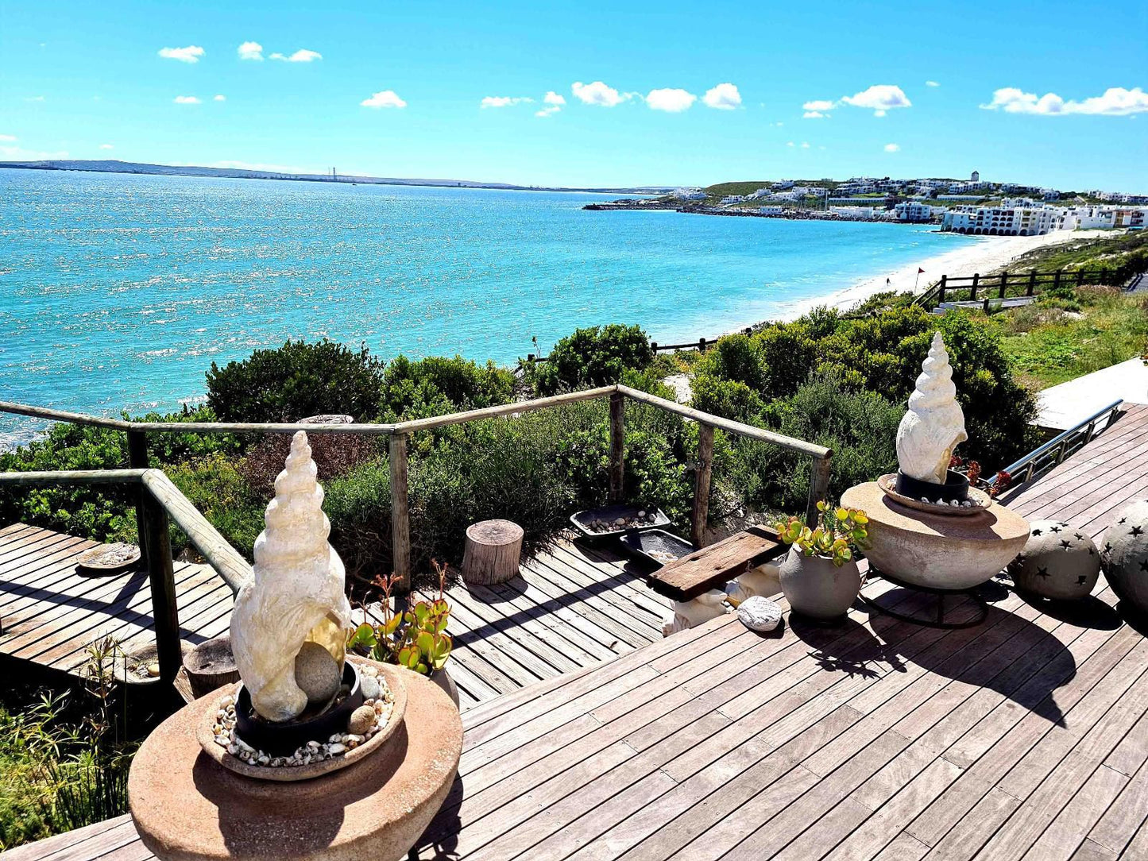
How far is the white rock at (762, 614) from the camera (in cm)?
455.9
